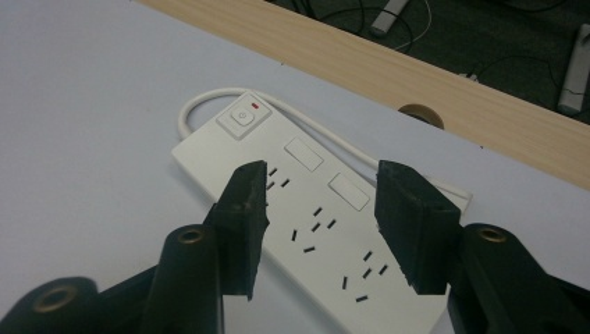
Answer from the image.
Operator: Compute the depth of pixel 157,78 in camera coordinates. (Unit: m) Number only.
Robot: 0.292
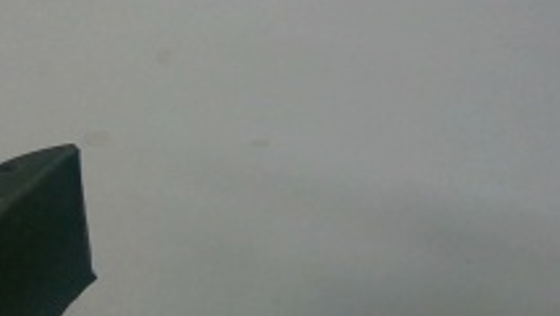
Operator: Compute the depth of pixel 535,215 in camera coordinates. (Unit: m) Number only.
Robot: 0.172
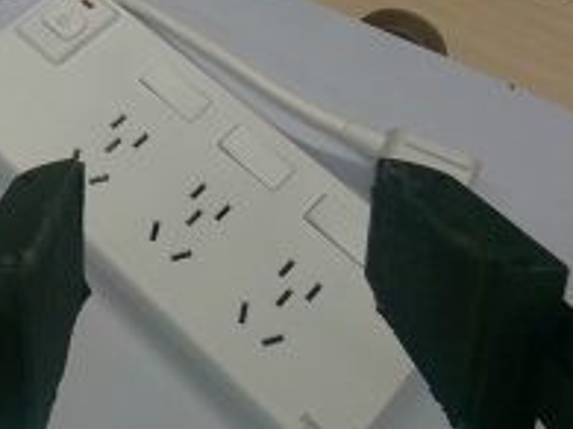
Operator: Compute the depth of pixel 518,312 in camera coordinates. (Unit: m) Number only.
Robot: 0.078
